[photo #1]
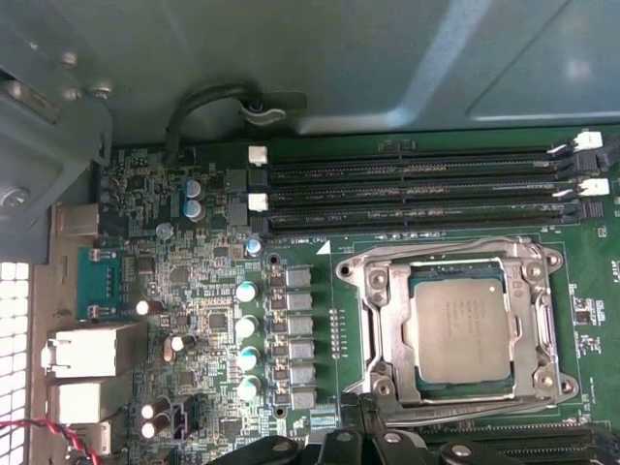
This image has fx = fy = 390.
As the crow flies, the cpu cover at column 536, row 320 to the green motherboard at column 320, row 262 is 96 millimeters.
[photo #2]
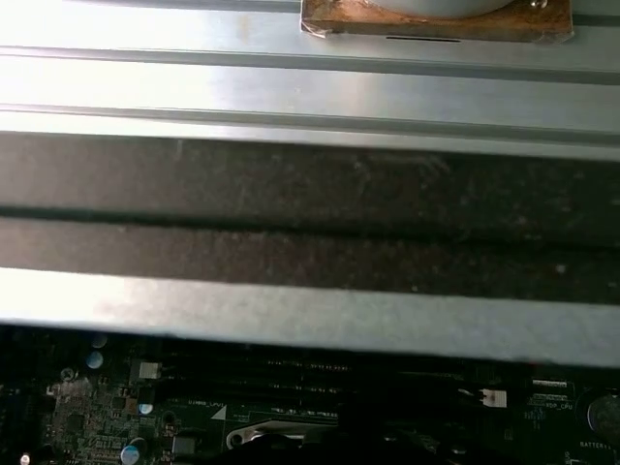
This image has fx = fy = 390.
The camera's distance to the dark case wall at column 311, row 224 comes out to 35 millimeters.
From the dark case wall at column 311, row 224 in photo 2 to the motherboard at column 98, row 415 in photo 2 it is 184 millimeters.
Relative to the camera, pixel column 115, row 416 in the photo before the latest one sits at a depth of 157 millimeters.
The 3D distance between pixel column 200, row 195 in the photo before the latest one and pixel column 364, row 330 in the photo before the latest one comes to 94 millimeters.
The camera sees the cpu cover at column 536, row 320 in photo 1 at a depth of 164 millimeters.
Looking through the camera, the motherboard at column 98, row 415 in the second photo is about 170 millimeters away.
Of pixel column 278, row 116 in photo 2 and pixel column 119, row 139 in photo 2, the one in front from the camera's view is pixel column 119, row 139 in photo 2.
